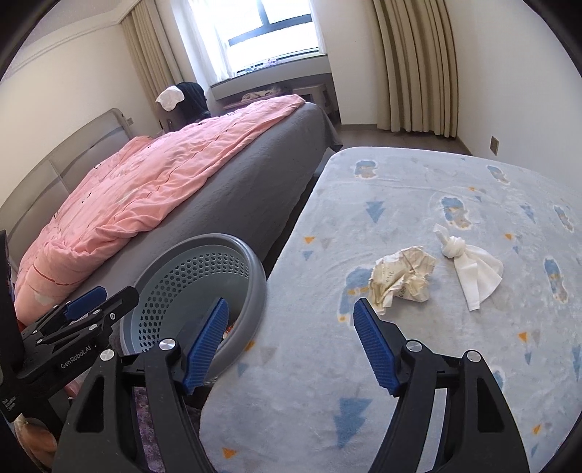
### What depth does the camera see point <349, 284> at in centimeters? Roughly is fine. Write numbers in words.
Twenty-six centimetres.

### Next, the distance between point <211, 141> and point <272, 71>. Answer in centimeters. Roughly is fine. Write numbers in words.
One hundred seventy-five centimetres.

### I want to know how far point <399, 69> is from the camera. Answer in centimeters. Roughly is fine. Write numbers in words.
One hundred sixteen centimetres.

### Range to point <211, 141> in centimeters? Roughly is fine. Write numbers in words.
Sixty-seven centimetres.

